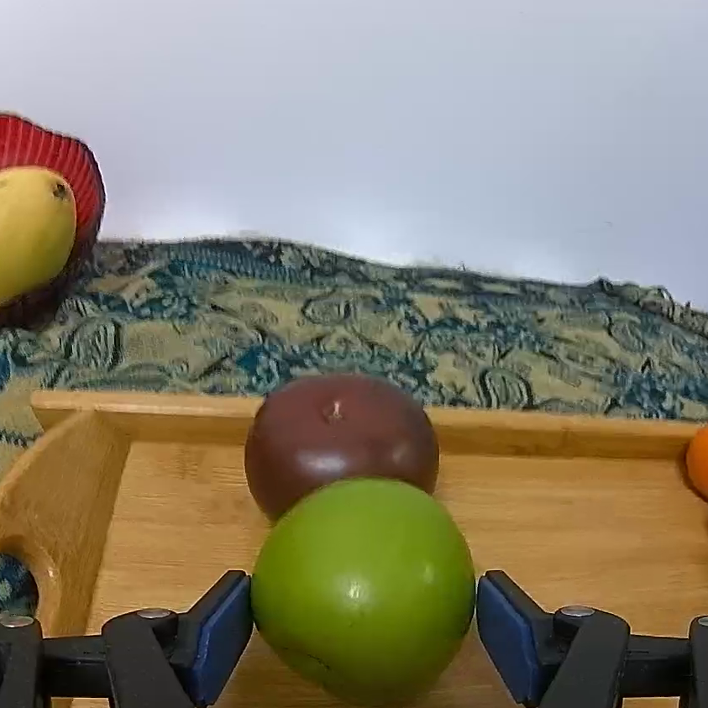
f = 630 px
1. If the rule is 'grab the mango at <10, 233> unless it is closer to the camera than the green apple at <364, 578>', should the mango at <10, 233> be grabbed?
yes
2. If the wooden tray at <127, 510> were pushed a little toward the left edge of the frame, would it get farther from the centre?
yes
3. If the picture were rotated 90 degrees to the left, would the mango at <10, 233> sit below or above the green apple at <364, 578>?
below
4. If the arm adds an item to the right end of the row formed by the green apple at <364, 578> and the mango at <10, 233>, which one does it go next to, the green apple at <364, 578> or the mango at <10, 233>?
the green apple
